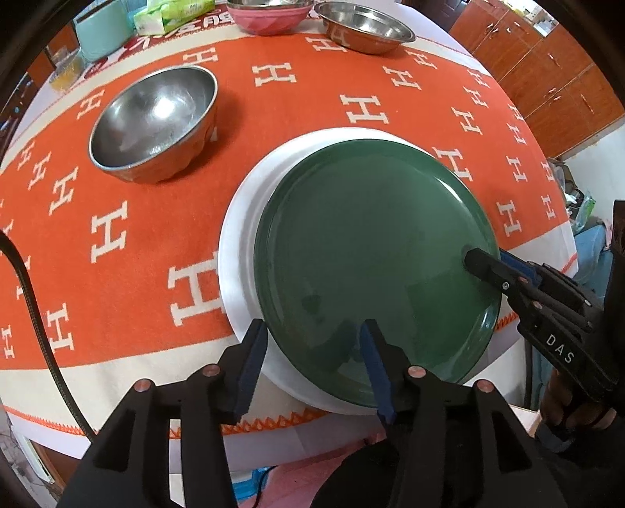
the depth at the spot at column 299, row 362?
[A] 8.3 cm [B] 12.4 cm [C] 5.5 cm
[B]
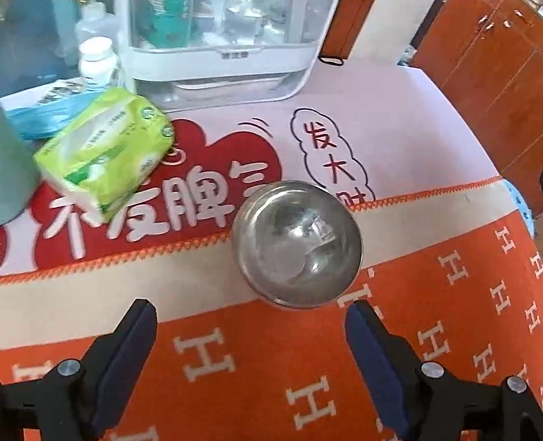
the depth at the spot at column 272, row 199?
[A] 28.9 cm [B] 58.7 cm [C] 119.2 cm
[A]
